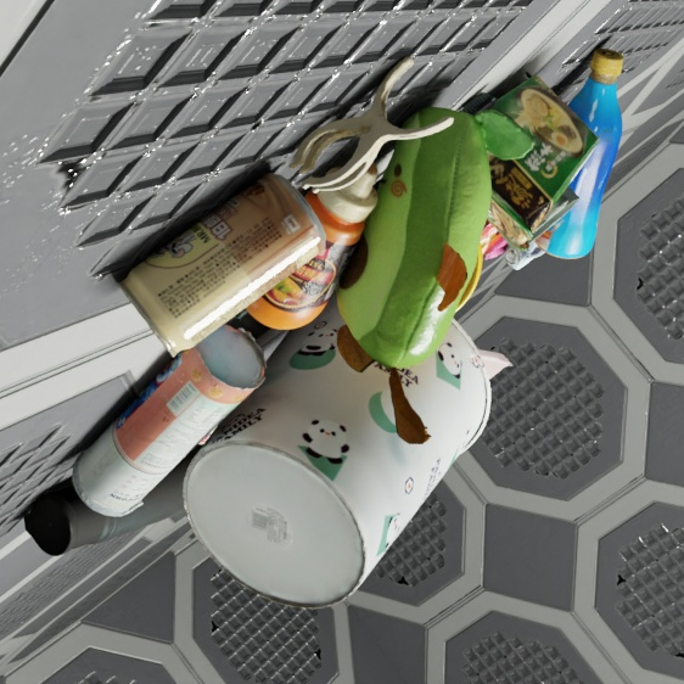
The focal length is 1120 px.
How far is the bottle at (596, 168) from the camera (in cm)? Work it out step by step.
Opposite edges: (605, 48), (570, 260)
True size across the view ≈ 21.8 cm
Apparent size = √((605 − 570)² + (260 − 48)²) = 215 px
Depth = focal length × true size ÷ apparent size = 1120 × 21.8 ÷ 215 = 113.6 cm
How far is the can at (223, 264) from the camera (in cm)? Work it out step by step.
Opposite edges: (144, 320), (307, 204)
True size across the view ≈ 12.0 cm
Apparent size = √((307 − 144)² + (320 − 204)²) = 200 px
Depth = focal length × true size ÷ apparent size = 1120 × 12.0 ÷ 200 = 67.2 cm
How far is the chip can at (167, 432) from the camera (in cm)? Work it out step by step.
Opposite edges: (252, 337), (85, 505)
True size across the view ≈ 20.7 cm
Apparent size = √((252 − 85)² + (505 − 337)²) = 237 px
Depth = focal length × true size ÷ apparent size = 1120 × 20.7 ÷ 237 = 97.8 cm
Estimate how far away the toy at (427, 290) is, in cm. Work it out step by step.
Opposite edges: (508, 116), (395, 426)
True size across the view ≈ 24.3 cm
Apparent size = √((508 − 395)² + (426 − 116)²) = 330 px
Depth = focal length × true size ÷ apparent size = 1120 × 24.3 ÷ 330 = 82.5 cm
